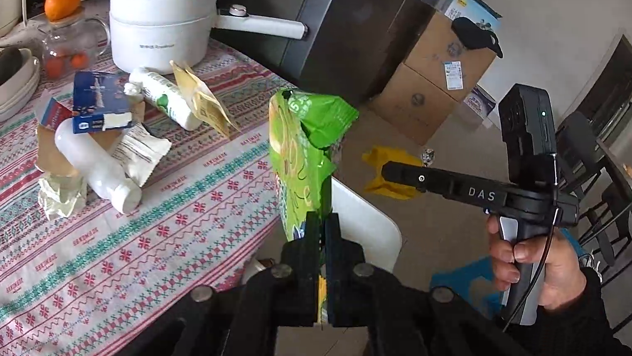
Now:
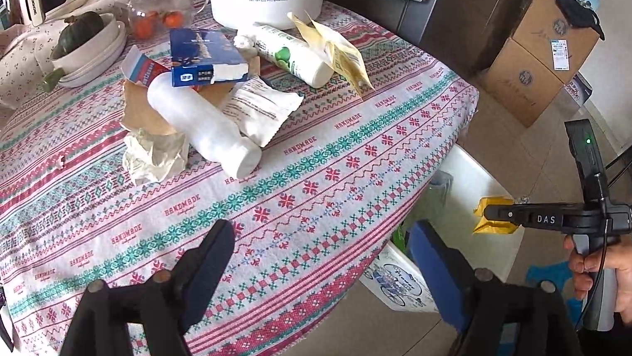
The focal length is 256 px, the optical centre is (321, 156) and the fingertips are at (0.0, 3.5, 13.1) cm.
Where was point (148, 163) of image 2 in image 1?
[57, 201]
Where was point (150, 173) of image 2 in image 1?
[59, 210]
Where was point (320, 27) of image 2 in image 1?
[194, 75]
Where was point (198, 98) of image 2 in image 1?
[93, 144]
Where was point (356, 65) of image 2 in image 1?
[220, 110]
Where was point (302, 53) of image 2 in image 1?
[176, 101]
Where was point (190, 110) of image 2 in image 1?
[86, 154]
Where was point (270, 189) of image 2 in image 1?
[150, 221]
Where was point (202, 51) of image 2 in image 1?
[97, 100]
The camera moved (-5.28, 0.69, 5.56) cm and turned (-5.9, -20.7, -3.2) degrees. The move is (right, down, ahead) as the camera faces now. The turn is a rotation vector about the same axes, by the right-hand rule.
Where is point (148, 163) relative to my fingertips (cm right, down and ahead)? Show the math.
Match in image 1: (57, 201)
Lens distortion: too large to triangulate
Estimated depth: about 21.0 cm
Right of the camera: about -17.0 cm
Down from the camera: about 0.8 cm
Offset = (right, down, depth) - fingertips = (-17.0, 0.8, 21.0) - (0.0, 3.5, 13.1) = (-17.0, -2.7, 7.9) cm
Between the fingers? no
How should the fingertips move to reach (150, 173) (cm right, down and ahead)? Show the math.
Match in image 1: (59, 210)
Lens distortion: too large to triangulate
Estimated depth: about 21.3 cm
Right of the camera: about -17.0 cm
Down from the camera: about 1.7 cm
Offset = (right, down, depth) - fingertips = (-17.0, 1.7, 21.3) - (0.0, 3.5, 13.1) = (-17.0, -1.8, 8.2) cm
Between the fingers? no
